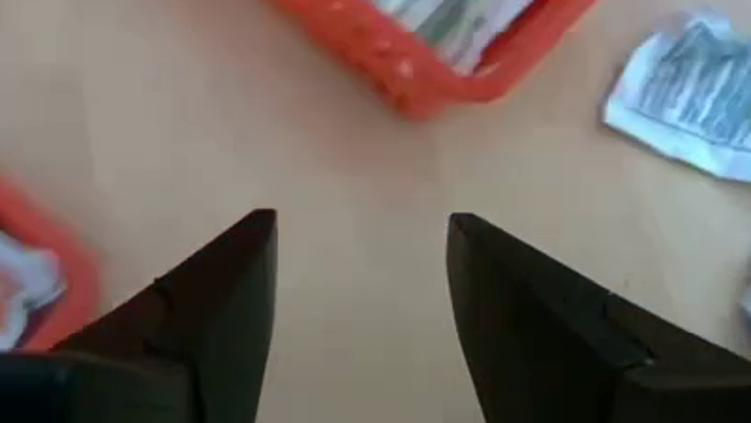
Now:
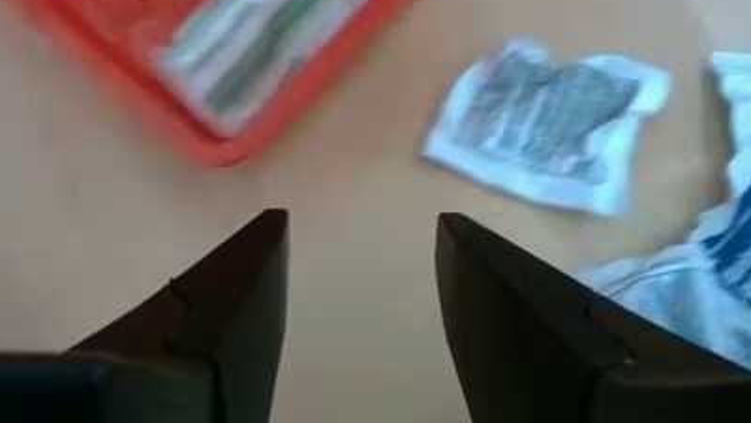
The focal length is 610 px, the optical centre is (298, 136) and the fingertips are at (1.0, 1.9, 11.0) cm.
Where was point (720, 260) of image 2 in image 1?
out of view
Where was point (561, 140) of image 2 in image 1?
[747, 115]
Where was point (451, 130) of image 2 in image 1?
[630, 100]
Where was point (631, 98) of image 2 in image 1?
out of view
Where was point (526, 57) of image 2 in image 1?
[710, 30]
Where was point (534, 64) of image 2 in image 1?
[718, 38]
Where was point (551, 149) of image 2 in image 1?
[736, 123]
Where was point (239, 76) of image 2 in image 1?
[433, 28]
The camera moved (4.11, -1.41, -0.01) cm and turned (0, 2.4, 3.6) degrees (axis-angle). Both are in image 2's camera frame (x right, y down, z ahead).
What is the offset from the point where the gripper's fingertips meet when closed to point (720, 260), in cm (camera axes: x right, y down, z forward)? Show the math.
In image 1: out of view, so can't triangulate
Estimated depth ≈ 15.2 cm
Right of the camera = (x - centre x) · depth / focal length = (720 - 298) · 15.2 / 610 = 10.5 cm
Down from the camera = (y - centre y) · depth / focal length = (260 - 136) · 15.2 / 610 = 3.1 cm
Offset = (right, down, depth) - fingertips = (10.5, 3.1, 15.2) - (1.0, 1.9, 11.0) = (9.5, 1.2, 4.2) cm
Between the fingers? no
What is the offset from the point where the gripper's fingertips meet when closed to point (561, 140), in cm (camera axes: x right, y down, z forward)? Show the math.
In image 1: (747, 115)
Lens distortion: small
Corrected for the turn = (747, 115) rotated by (0, -2.4, -3.6) degrees = (707, 89)
Parallax in x = 707 - 561 = 146 px
Pixels from centre = 707 - 298 = 409 px
Depth = (focal length · move right - pixels from centre · move ahead) / parallax = (610 · 4.11 - 409 · (-0.01)) / 146 = (2507.1 - (-4.09)) / 146 = 2511.19 / 146 = 17.2 cm
Right of the camera = (x - centre x) · depth / focal length = (561 - 298) · 17.2 / 610 = 7.4 cm
Down from the camera = (y - centre y) · depth / focal length = (140 - 136) · 17.2 / 610 = 0.1 cm
Offset = (right, down, depth) - fingertips = (7.4, 0.1, 17.2) - (1.0, 1.9, 11.0) = (6.4, -1.8, 6.2) cm
Between the fingers? no
